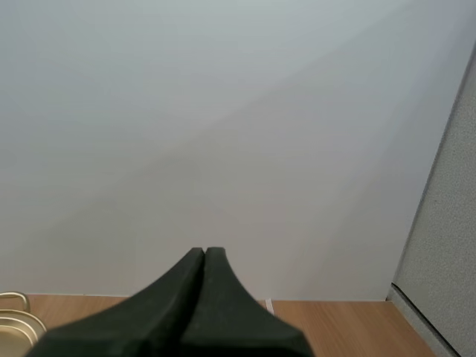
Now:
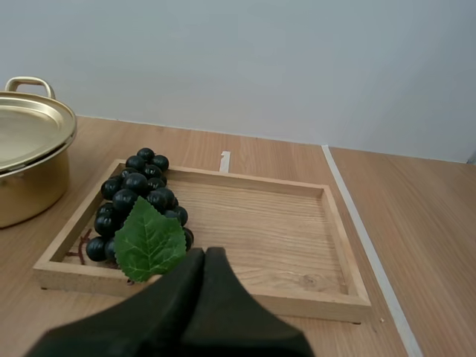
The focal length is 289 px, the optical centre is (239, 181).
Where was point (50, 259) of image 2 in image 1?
out of view
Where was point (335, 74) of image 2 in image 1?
[267, 248]
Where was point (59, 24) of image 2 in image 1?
[39, 229]
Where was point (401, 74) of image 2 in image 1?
[318, 244]
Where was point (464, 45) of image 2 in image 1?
[357, 223]
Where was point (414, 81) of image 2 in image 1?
[329, 248]
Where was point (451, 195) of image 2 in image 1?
[372, 345]
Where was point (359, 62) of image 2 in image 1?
[285, 239]
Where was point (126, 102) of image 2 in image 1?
[94, 280]
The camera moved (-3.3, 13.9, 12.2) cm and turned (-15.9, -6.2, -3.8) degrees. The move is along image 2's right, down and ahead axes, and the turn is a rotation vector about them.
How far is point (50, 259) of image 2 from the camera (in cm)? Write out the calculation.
In image 1: out of view, so can't triangulate
Depth by eye: about 22.4 cm
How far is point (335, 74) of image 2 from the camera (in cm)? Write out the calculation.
In image 1: (267, 248)
Lens distortion: small
Without the rotation = (267, 248) rotated by (15.9, 6.2, 3.8) degrees = (296, 170)
Parallax in y = 170 - 74 = 96 px
Pixels from centre = 170 - 181 = -11 px
Depth = (focal length * move down - pixels from centre * move ahead) / parallax = (289 * 13.9 - (-11) * 12.2) / 96 = (4017.1 - (-134.2)) / 96 = 4151.3 / 96 = 43.2 cm
